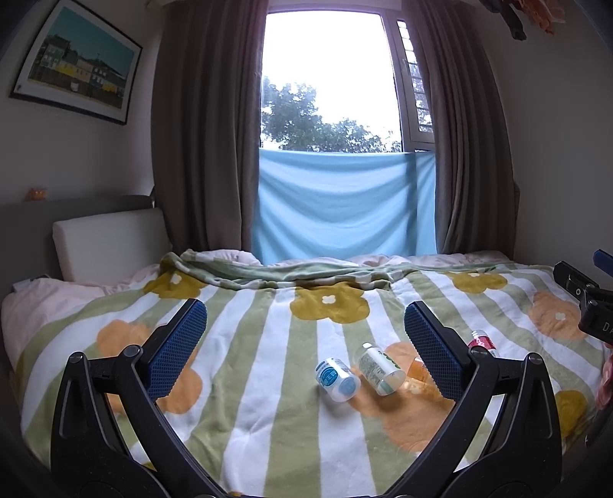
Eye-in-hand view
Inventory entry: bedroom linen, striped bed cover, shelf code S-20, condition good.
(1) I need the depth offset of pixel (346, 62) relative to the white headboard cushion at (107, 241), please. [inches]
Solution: 24.3
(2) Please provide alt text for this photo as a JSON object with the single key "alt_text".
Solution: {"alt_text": "A robotic gripper above a bed with a striped, flowered cover, on which several small containers lie in front of a curtained window."}
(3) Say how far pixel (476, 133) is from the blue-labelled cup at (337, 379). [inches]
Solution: 58.7
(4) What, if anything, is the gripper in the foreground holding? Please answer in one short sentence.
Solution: The gripper is not holding anything.
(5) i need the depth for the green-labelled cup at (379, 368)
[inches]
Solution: 14.4
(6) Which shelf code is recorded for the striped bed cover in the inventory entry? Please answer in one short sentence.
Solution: The recorded shelf code is S-20.
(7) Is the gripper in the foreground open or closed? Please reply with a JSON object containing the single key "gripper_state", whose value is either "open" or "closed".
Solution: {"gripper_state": "open"}
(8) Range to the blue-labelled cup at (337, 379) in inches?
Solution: 13.5
